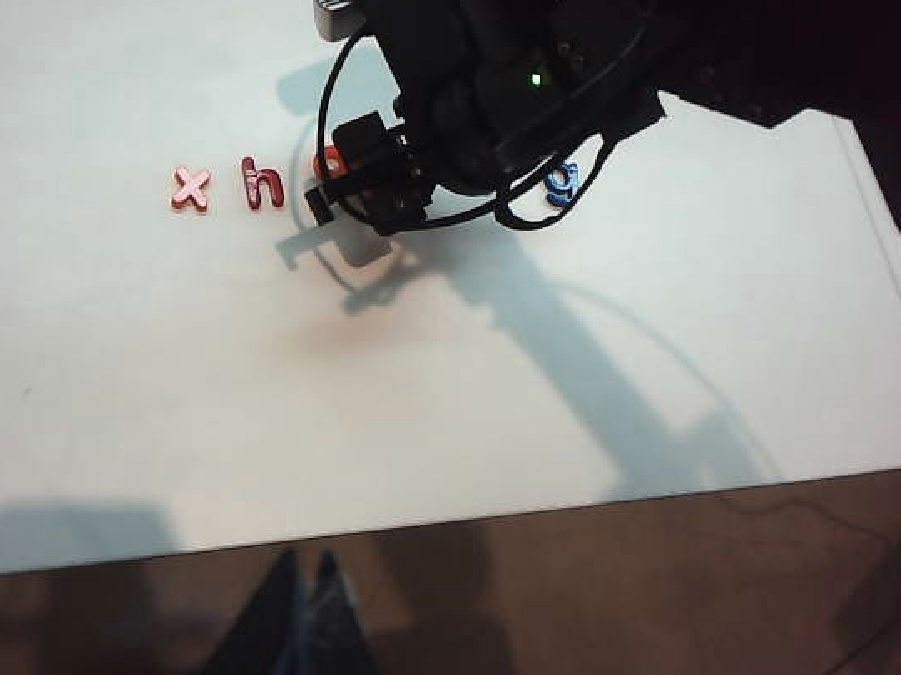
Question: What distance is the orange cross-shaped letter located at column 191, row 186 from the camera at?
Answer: about 43.1 cm

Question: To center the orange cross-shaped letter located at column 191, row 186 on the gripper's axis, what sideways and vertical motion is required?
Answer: 10.1 cm to the left, 8.5 cm down

